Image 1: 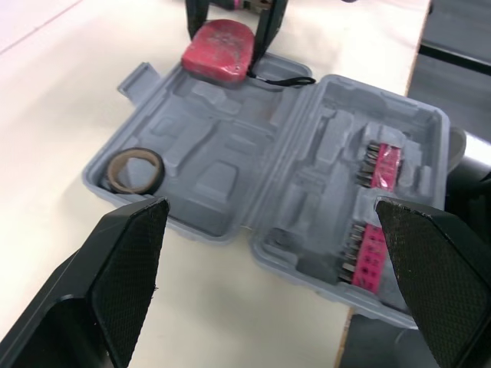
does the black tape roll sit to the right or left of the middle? left
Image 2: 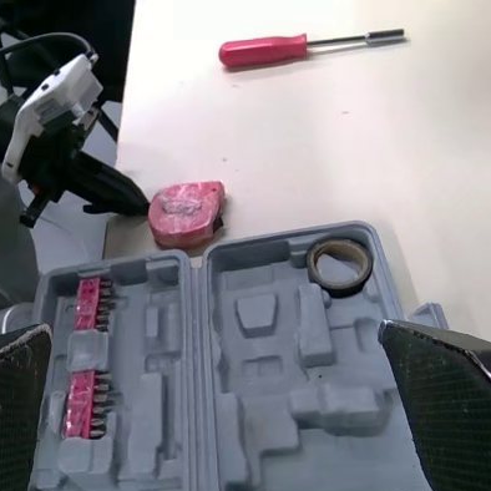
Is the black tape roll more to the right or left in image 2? right
